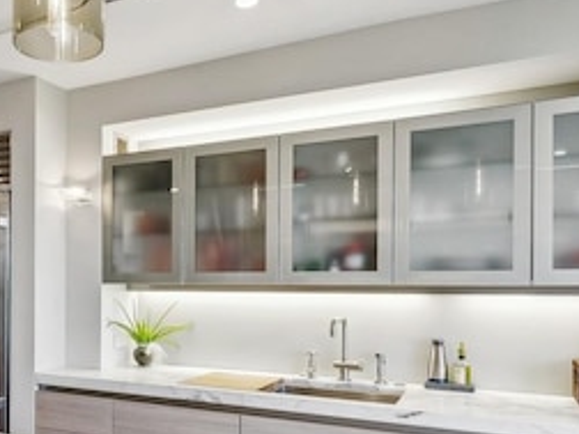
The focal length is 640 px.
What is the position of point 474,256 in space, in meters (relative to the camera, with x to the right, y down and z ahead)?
(0.71, 0.17, 2.86)

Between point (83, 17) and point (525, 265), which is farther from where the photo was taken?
point (525, 265)

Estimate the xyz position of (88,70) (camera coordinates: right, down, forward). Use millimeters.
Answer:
(-1047, -762, 3223)

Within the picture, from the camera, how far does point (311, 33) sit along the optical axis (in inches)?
120

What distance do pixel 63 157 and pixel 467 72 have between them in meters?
2.05

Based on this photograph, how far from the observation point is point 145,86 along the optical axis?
339 cm

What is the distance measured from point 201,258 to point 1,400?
131 centimetres

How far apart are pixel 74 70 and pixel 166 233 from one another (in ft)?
3.18

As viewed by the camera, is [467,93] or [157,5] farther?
[467,93]

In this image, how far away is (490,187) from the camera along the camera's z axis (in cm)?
288

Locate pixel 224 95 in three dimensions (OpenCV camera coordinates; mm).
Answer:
(-352, -601, 3260)

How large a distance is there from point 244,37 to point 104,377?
174cm

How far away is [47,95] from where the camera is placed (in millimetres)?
3349

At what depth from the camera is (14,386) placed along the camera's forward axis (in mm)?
3087

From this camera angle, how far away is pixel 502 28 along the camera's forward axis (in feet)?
9.42

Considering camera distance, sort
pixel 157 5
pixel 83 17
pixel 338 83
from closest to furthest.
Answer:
pixel 83 17 → pixel 157 5 → pixel 338 83

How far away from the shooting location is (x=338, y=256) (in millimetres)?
3030

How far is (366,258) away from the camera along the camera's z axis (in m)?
2.99

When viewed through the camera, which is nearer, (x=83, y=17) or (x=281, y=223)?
(x=83, y=17)

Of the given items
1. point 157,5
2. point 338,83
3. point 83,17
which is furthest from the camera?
point 338,83

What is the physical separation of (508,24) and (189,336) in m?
2.08

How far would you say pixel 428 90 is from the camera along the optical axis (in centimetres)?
315

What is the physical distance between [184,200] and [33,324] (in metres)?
1.03
